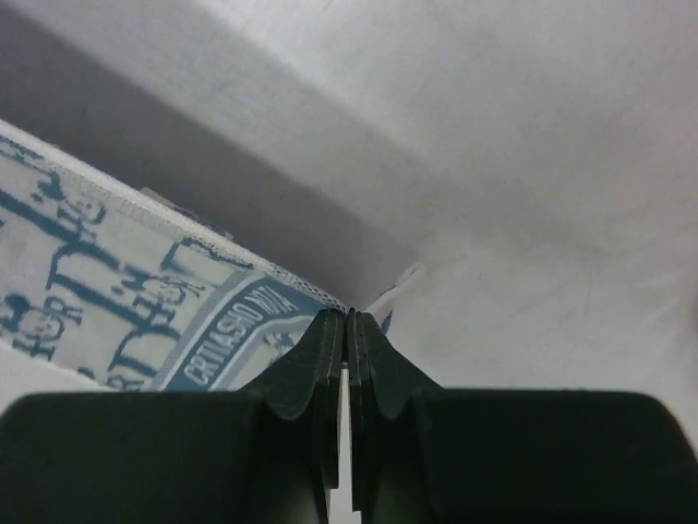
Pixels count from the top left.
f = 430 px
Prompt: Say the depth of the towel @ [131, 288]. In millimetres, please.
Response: 252 mm

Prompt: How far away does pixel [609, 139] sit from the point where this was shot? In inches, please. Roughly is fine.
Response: 8 in

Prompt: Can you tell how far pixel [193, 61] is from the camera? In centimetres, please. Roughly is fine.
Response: 19 cm

